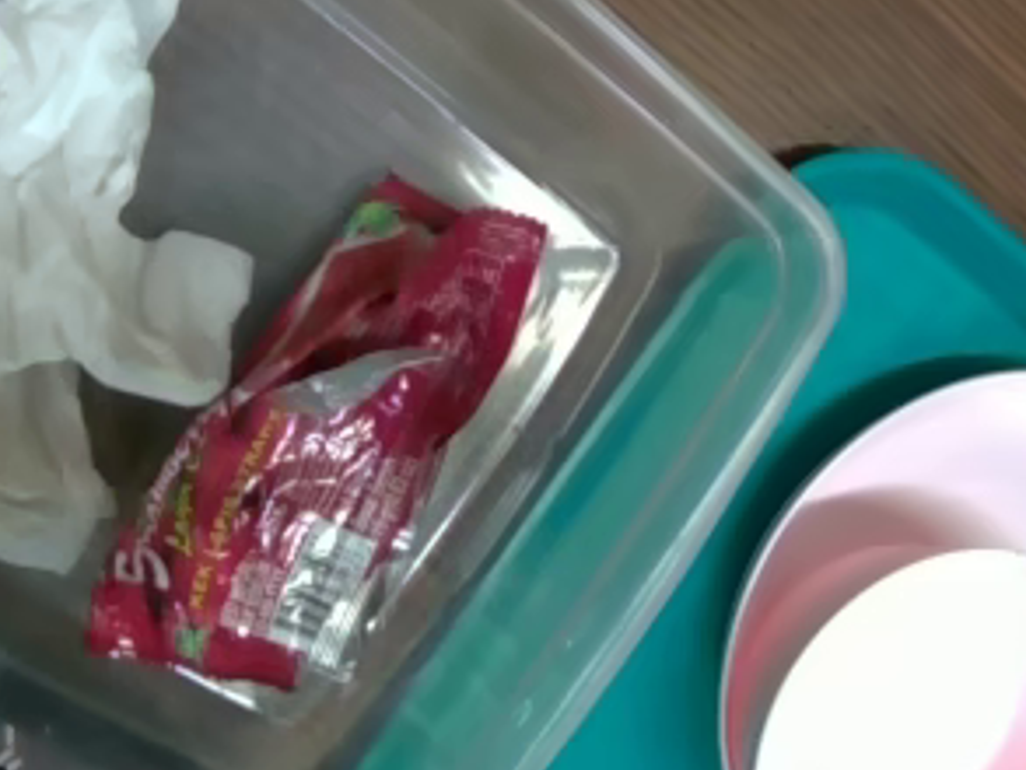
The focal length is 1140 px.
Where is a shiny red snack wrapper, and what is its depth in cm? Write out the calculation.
Location: (260, 544)
Edges: (199, 673), (437, 201)
Size in the image = sqrt((437 - 199)^2 + (673 - 201)^2) = 529 px
Physical size: about 12.6 cm
Distance from the camera = focal length * physical size / size in the image = 1140 * 12.6 / 529 = 27.2 cm
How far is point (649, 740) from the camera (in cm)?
33.8
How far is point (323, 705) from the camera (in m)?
0.304
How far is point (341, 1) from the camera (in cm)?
27.6
